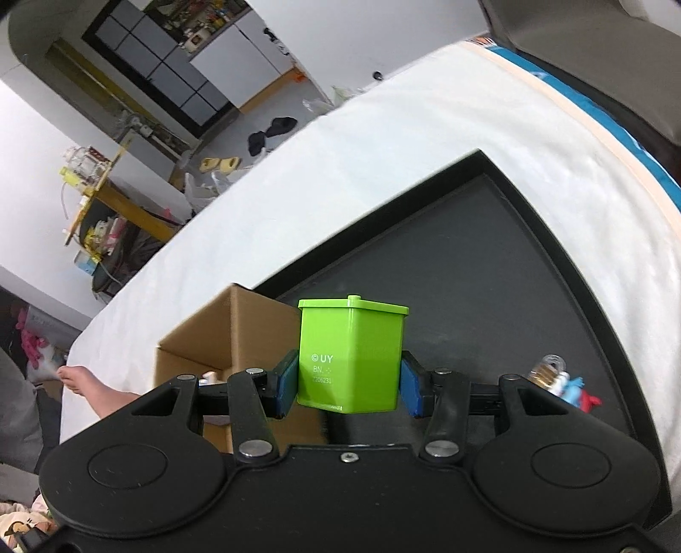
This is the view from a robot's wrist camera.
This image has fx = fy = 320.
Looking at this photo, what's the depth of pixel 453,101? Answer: Along the camera's viewing axis, pixel 453,101 is 36.7cm out.
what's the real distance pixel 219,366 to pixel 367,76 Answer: Measured in 3D, the distance from pixel 219,366 to pixel 367,76 is 142.2cm.
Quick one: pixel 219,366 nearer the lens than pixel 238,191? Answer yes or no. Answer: yes
